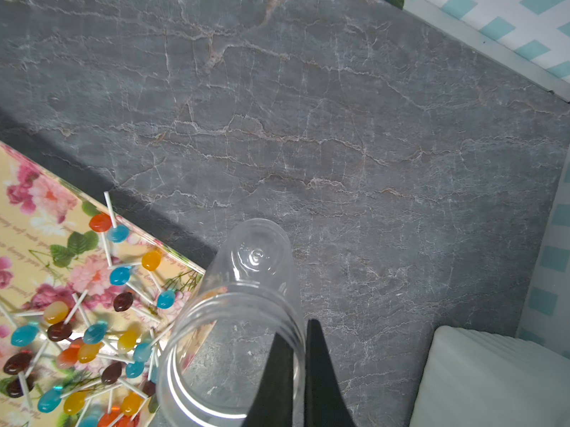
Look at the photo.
Q: what is distance of point (144,288) to the camera
[inches] Number only.
A: 8.6
Q: Point (179,20) — depth, in inches? Number only.
A: 8.2
Q: Assess if point (425,265) is at a larger distance from the camera than point (336,16). Answer yes or no.
A: Yes
